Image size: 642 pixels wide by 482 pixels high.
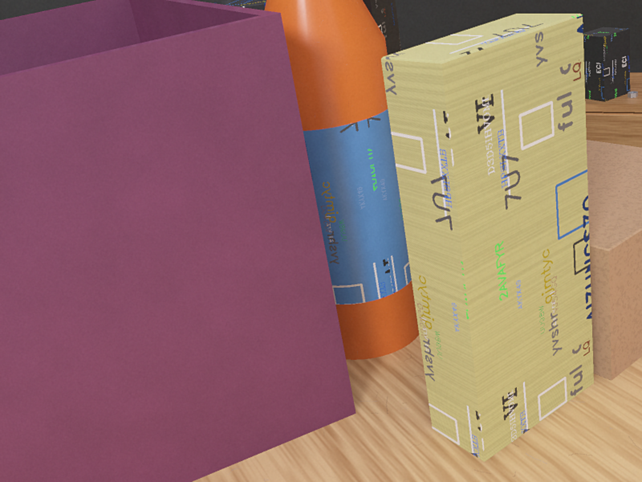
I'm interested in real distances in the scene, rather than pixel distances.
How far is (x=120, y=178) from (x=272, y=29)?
0.309 ft

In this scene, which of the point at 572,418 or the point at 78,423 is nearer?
the point at 78,423

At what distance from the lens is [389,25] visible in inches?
21.81

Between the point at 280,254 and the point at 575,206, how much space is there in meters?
0.145

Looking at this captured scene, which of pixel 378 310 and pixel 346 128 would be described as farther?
pixel 378 310

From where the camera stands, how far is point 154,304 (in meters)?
0.353

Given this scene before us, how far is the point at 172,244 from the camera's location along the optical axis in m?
0.347

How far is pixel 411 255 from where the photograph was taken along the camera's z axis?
1.158ft

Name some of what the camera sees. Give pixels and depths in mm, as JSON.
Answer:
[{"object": "box", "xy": [496, 221], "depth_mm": 329}]

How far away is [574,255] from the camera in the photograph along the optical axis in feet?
1.211

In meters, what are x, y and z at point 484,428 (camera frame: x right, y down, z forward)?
(0.079, 0.090, 0.361)

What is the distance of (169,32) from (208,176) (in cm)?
23.4

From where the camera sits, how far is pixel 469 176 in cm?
31.3

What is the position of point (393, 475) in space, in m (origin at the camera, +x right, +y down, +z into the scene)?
(0.036, 0.116, 0.371)

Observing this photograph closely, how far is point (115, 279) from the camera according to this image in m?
0.342

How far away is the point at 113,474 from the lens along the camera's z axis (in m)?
0.373

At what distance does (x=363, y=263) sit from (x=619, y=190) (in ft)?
0.510

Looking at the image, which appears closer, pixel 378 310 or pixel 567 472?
pixel 567 472
